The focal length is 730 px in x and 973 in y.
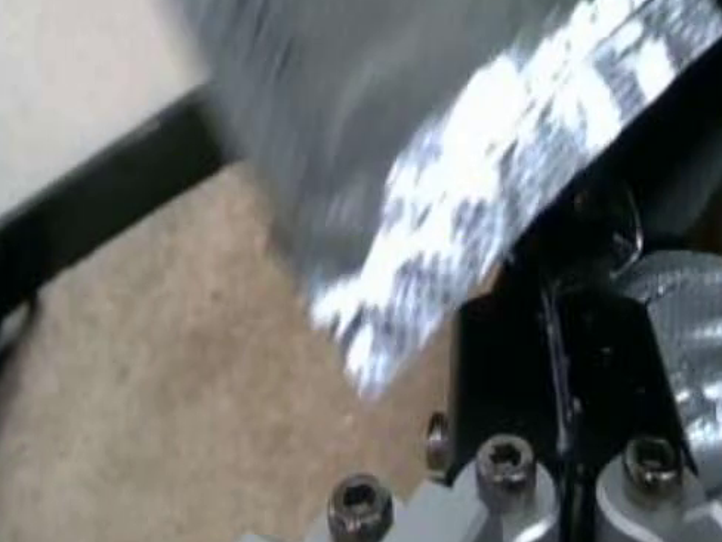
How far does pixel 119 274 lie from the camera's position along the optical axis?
0.55 metres

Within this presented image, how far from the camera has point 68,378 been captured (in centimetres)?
52.5

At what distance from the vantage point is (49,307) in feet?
1.89

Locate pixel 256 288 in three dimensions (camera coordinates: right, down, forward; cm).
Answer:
(-6.4, 0.8, 47.2)

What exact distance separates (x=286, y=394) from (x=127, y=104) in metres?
0.21

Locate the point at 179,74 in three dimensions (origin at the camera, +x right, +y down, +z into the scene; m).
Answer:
(-0.122, -0.102, 0.519)

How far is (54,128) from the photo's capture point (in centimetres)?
53.9

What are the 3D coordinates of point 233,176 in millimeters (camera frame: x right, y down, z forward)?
(-89, -51, 539)

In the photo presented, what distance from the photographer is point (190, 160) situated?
1.793 feet

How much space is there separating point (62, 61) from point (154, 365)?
0.535ft

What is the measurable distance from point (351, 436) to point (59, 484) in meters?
0.21

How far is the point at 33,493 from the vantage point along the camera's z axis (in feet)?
1.61

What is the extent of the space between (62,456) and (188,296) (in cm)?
10.8

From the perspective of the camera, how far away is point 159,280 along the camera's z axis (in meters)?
0.52

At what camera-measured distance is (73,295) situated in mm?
566

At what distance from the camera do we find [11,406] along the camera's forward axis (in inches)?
21.29
